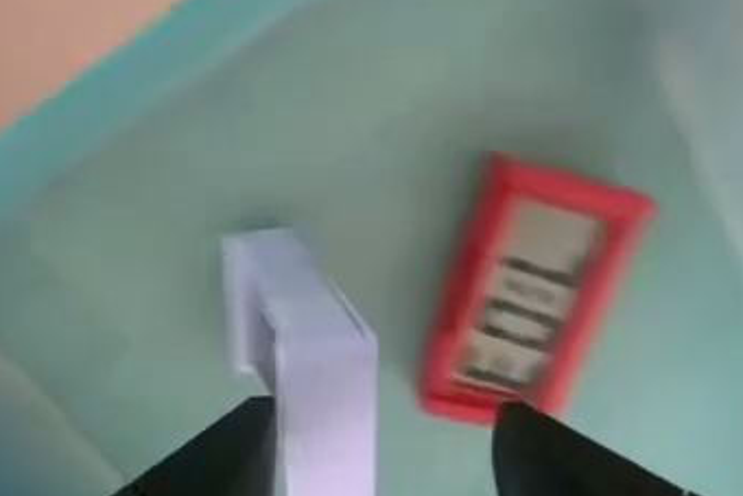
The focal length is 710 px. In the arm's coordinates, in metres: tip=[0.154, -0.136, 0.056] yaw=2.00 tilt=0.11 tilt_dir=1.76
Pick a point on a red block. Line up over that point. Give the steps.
Red block: pixel (529, 315)
Spot straight below the gripper: (373, 406)
Gap right in the picture ≈ 0.046 m
Gap up in the picture ≈ -0.006 m, after correcting for the viewing angle (in raw pixels, the point is above the landing spot)
Picture right, in the arm's axes = (cos(yaw), sin(yaw)) = (cos(2.00), sin(2.00)) = (-0.416, 0.909)
Picture up, in the arm's axes = (-sin(yaw), cos(yaw)) = (-0.909, -0.416)
Move = gap right × picture right + gap up × picture up = 0.046 × (-0.416, 0.909) + (-0.006) × (-0.909, -0.416) = (-0.014, 0.044) m
New position = tip + move = (0.154, -0.136) + (-0.014, 0.044) = (0.140, -0.092) m
Distance to move = √((-0.014)² + 0.044²) = 0.046 m
Lined up before moving (within 0.02 m)? 0.046 ≥ 0.02, so no
